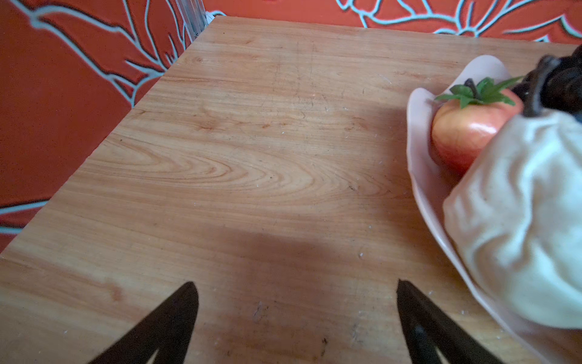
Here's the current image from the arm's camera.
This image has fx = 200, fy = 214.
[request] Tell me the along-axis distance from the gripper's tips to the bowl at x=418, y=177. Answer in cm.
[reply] ~5.7 cm
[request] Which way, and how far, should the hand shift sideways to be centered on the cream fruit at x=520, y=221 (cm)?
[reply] Right by 8.8 cm
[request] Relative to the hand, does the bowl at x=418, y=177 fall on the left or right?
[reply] Right
